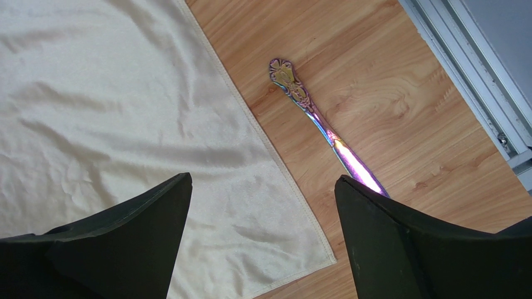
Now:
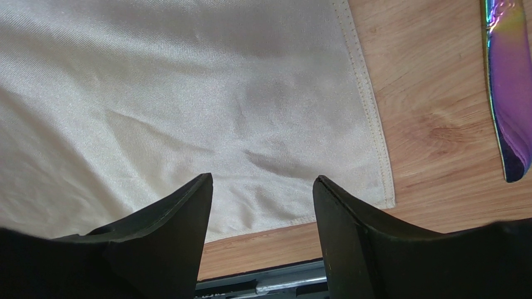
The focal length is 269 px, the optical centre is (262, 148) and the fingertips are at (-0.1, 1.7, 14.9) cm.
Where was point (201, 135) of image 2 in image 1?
[208, 216]
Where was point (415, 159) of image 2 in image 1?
[334, 221]
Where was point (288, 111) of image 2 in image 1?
[254, 196]
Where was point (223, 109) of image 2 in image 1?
[219, 198]
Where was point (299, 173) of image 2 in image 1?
[267, 239]
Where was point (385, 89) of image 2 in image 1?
[301, 179]
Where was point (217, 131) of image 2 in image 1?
[217, 212]
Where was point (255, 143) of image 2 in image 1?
[238, 218]
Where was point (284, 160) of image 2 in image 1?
[257, 230]
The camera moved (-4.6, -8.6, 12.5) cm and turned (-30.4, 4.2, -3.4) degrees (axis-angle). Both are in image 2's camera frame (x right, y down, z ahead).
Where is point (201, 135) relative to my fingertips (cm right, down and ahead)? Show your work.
In image 1: (208, 216)
Lens distortion: small
With the camera's turn undone = (208, 216) rotated by (30.4, -4.2, 3.4) degrees = (186, 66)
Disparity in y = 66 - 135 = -69 px
Pixels from centre = 66 - 148 = -82 px
Depth = (focal length * move down - pixels from centre * move ahead) / disparity = (269 * (-8.6) - (-82) * 12.5) / (-69) = (-2313.4 - (-1025)) / (-69) = -1288.4 / (-69) = 18.7 cm
Right of the camera = (x - centre x) * depth / focal length = (201 - 262) * 18.7 / 269 = -4.2 cm
Down from the camera = (y - centre y) * depth / focal length = (135 - 148) * 18.7 / 269 = -0.9 cm
From the fingertips = (right, down, depth) - fingertips = (-4.2, -0.9, 18.7) - (-0.1, 1.7, 14.9) = (-4.1, -2.6, 3.8) cm
Between the fingers? no
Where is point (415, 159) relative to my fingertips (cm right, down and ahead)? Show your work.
In image 1: (334, 221)
Lens distortion: small
With the camera's turn undone = (334, 221) rotated by (30.4, -4.2, 3.4) degrees = (313, 78)
Disparity in x = 313 - 415 = -102 px
Pixels from centre = 313 - 262 = 51 px
Depth = (focal length * move right - pixels from centre * move ahead) / disparity = (269 * (-4.6) - 51 * 12.5) / (-102) = (-1237.4 - 637.5) / (-102) = -1874.9 / (-102) = 18.4 cm
Right of the camera = (x - centre x) * depth / focal length = (415 - 262) * 18.4 / 269 = 10.5 cm
Down from the camera = (y - centre y) * depth / focal length = (159 - 148) * 18.4 / 269 = 0.8 cm
From the fingertips = (right, down, depth) - fingertips = (10.5, 0.8, 18.4) - (-0.1, 1.7, 14.9) = (10.6, -0.9, 3.5) cm
Between the fingers? no
